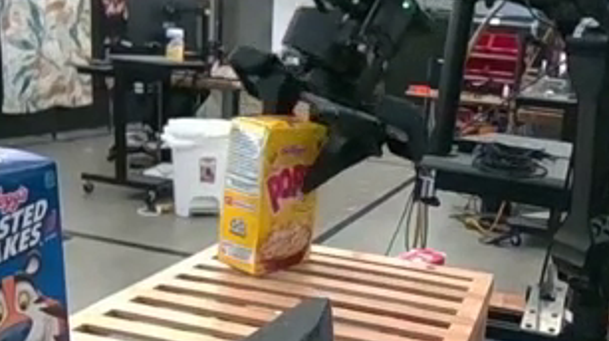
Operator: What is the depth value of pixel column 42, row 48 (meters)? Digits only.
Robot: 5.989
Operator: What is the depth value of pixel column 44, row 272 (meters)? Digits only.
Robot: 0.330
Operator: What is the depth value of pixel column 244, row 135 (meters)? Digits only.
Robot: 0.529
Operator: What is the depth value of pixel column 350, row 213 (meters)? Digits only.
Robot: 4.275
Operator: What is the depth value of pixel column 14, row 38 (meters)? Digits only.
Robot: 5.797
